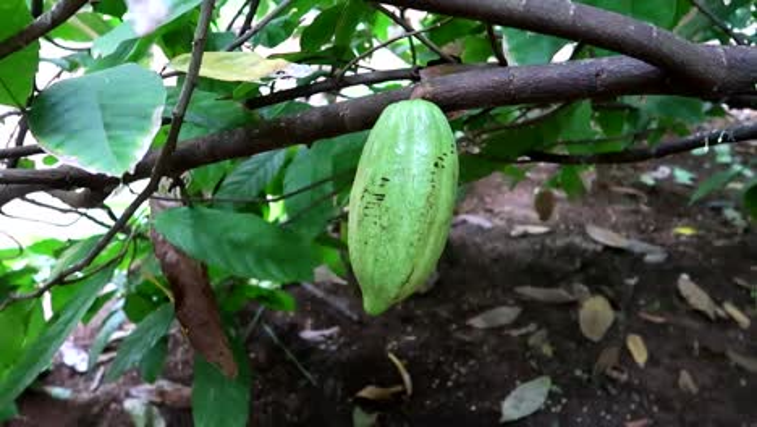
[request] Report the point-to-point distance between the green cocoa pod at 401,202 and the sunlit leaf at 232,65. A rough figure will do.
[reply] Somewhere around 225 mm.
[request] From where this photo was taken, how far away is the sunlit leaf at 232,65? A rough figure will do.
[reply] Around 959 mm.
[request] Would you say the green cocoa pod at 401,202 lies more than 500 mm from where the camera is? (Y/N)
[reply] Y
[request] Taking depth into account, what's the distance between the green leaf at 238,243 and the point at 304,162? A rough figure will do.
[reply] Estimated: 219 mm.
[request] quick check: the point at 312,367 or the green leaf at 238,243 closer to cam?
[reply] The green leaf at 238,243 is closest.
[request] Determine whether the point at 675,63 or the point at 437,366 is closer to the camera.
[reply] The point at 675,63, by the look of it.
